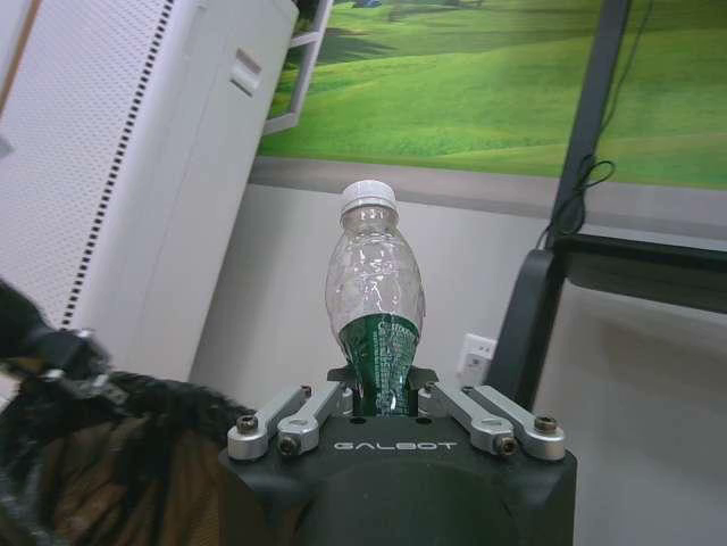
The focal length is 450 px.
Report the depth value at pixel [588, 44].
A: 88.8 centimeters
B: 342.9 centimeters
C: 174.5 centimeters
A

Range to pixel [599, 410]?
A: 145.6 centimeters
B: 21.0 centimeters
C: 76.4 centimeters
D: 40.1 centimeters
C

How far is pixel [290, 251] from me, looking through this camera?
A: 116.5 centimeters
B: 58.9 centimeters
A

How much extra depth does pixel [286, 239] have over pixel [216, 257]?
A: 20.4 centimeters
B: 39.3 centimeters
A

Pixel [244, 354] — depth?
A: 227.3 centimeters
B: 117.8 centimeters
B

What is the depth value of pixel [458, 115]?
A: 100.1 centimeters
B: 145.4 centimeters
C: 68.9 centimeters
A

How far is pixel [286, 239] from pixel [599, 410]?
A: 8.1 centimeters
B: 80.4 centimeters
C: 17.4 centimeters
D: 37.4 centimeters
B

